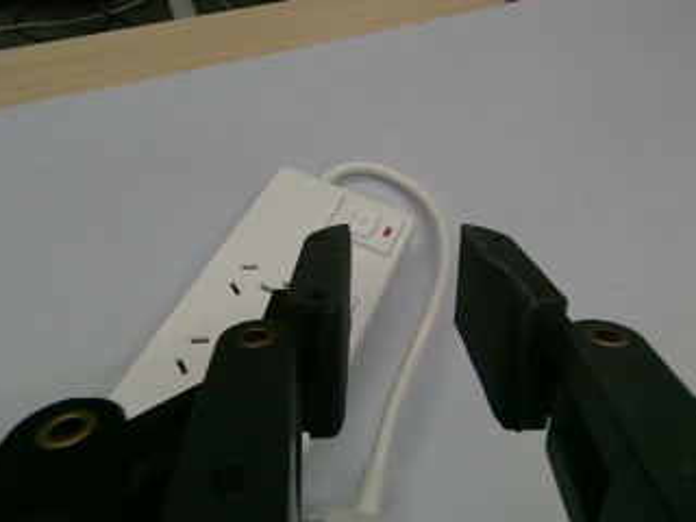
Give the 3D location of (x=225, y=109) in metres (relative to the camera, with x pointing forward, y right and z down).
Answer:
(0.333, -0.085, -0.106)

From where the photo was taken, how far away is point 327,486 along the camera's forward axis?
0.693ft

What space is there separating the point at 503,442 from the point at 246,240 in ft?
0.538

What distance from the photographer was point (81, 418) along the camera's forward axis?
6.5 cm

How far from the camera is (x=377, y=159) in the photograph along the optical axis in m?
0.319

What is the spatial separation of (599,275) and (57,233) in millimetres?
318

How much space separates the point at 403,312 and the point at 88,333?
16.2 cm

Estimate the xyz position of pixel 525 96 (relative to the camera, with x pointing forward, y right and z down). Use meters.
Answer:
(0.366, 0.141, -0.131)

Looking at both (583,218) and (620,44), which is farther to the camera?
(620,44)

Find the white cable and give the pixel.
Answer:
(436, 301)

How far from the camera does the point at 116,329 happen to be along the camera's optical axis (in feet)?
0.803

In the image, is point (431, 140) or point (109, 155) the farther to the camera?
point (431, 140)

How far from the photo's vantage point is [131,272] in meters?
0.262

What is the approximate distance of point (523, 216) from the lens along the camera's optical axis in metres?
0.301

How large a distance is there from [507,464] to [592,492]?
174mm

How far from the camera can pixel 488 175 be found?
1.045 feet

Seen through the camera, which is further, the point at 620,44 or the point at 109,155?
the point at 620,44

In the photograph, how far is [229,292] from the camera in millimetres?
233
